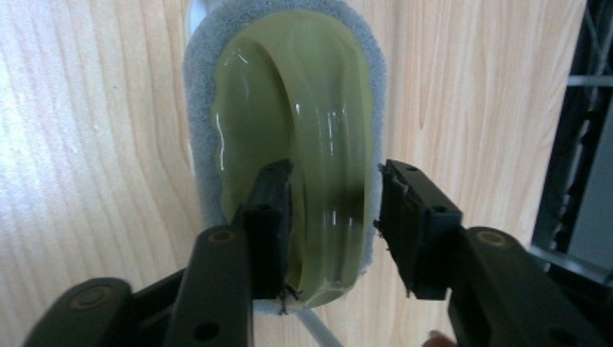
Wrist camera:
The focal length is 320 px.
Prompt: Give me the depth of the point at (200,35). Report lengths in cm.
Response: I'd say 11.2 centimetres.

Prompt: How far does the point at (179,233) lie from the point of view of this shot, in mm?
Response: The camera is 154 millimetres from the point at (179,233).

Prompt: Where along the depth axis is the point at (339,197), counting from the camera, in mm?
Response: About 99 millimetres from the camera.

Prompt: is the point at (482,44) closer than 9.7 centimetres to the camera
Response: No

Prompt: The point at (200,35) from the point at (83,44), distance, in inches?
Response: Just about 1.8 inches.

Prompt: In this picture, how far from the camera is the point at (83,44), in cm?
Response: It's 11.7 centimetres away.

